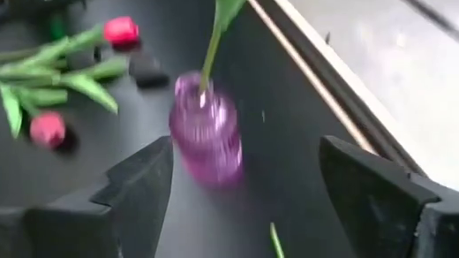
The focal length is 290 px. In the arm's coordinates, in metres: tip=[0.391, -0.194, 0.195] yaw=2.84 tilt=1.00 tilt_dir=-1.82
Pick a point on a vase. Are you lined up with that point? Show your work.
Vase: pixel (204, 124)
Spot straight below the gripper: (254, 243)
Gap right in the picture ≈ -0.037 m
Gap up in the picture ≈ 0.073 m
Picture right, in the arm's axes = (cos(yaw), sin(yaw)) = (cos(2.84), sin(2.84)) = (-0.955, 0.297)
Picture up, in the arm's axes = (-sin(yaw), cos(yaw)) = (-0.297, -0.955)
Move = gap right · picture right + gap up · picture up = -0.037 · (-0.955, 0.297) + 0.073 · (-0.297, -0.955) = (0.014, -0.081) m
Target = tip + move = (0.391, -0.194) + (0.014, -0.081) = (0.405, -0.275) m
Distance to move = √(0.014² + (-0.081)²) = 0.082 m
Lined up (within 0.02 m)? 0.082 ≥ 0.02, so no
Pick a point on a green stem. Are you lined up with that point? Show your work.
Green stem: pixel (215, 40)
Spot straight below the gripper: (254, 243)
Gap right in the picture ≈ -0.019 m
Gap up in the picture ≈ 0.077 m
Picture right, in the arm's axes = (cos(yaw), sin(yaw)) = (cos(2.84), sin(2.84)) = (-0.955, 0.297)
Picture up, in the arm's axes = (-sin(yaw), cos(yaw)) = (-0.297, -0.955)
Move = gap right · picture right + gap up · picture up = -0.019 · (-0.955, 0.297) + 0.077 · (-0.297, -0.955) = (-0.005, -0.079) m
Target = tip + move = (0.391, -0.194) + (-0.005, -0.079) = (0.386, -0.273) m
Distance to move = √((-0.005)² + (-0.079)²) = 0.079 m
Lined up (within 0.02 m)? 0.079 ≥ 0.02, so no
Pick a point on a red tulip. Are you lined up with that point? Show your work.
Red tulip: pixel (47, 125)
Spot straight below the gripper: (254, 243)
Gap right in the picture ≈ -0.234 m
Gap up in the picture ≈ 0.120 m
Picture right, in the arm's axes = (cos(yaw), sin(yaw)) = (cos(2.84), sin(2.84)) = (-0.955, 0.297)
Picture up, in the arm's axes = (-sin(yaw), cos(yaw)) = (-0.297, -0.955)
Move = gap right · picture right + gap up · picture up = -0.234 · (-0.955, 0.297) + 0.120 · (-0.297, -0.955) = (0.188, -0.184) m
Target = tip + move = (0.391, -0.194) + (0.188, -0.184) = (0.579, -0.378) m
Distance to move = √(0.188² + (-0.184)²) = 0.263 m
Lined up (within 0.02 m)? 0.263 ≥ 0.02, so no
